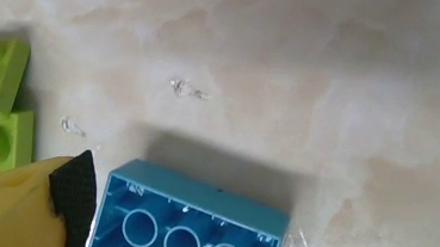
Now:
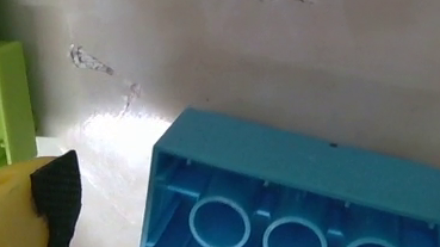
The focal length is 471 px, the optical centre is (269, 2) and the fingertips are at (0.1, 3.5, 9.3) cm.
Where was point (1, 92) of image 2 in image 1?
[16, 140]
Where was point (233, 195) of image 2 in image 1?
[150, 209]
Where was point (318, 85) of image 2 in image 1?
[208, 151]
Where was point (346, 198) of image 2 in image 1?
[216, 215]
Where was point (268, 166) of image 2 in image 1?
[174, 191]
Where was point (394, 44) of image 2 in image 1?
[250, 128]
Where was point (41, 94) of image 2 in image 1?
[39, 148]
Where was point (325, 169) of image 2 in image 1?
[209, 198]
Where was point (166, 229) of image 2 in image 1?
[111, 232]
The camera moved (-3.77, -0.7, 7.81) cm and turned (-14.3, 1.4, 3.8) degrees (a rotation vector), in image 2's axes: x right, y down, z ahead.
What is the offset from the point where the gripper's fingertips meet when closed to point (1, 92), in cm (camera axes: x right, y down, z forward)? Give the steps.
In image 1: (16, 140)
Lens distortion: small
Corrected for the turn = (16, 140) rotated by (14.3, -1.4, -3.8) degrees = (18, 36)
Disparity in y = 36 - 92 = -56 px
Pixels from centre = 36 - 2 = 34 px
Depth = (focal length * move down - pixels from centre * move ahead) / disparity = (471 * (-0.7) - 34 * 7.81) / (-56) = (-329.7 - 265.54) / (-56) = -595.24 / (-56) = 10.6 cm
Right of the camera = (x - centre x) * depth / focal length = (1 - 269) * 10.6 / 471 = -6.0 cm
Down from the camera = (y - centre y) * depth / focal length = (92 - 2) * 10.6 / 471 = 2.0 cm
Offset = (right, down, depth) - fingertips = (-6.0, 2.0, 10.6) - (0.1, 3.5, 9.3) = (-6.1, -1.5, 1.3) cm
Is that point where the fingertips would close? no
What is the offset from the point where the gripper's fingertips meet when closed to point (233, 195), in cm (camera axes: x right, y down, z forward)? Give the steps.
In image 1: (150, 209)
Lens distortion: small
Corrected for the turn = (150, 209) rotated by (14.3, -1.4, -3.8) degrees = (156, 88)
Disparity in y = 88 - 195 = -107 px
Pixels from centre = 88 - 2 = 86 px
Depth = (focal length * move down - pixels from centre * move ahead) / disparity = (471 * (-0.7) - 86 * 7.81) / (-107) = (-329.7 - 671.66) / (-107) = -1001.36 / (-107) = 9.4 cm
Right of the camera = (x - centre x) * depth / focal length = (233 - 269) * 9.4 / 471 = -0.7 cm
Down from the camera = (y - centre y) * depth / focal length = (195 - 2) * 9.4 / 471 = 3.9 cm
Offset = (right, down, depth) - fingertips = (-0.7, 3.9, 9.4) - (0.1, 3.5, 9.3) = (-0.8, 0.4, 0.1) cm
Is that point where the fingertips would close? yes
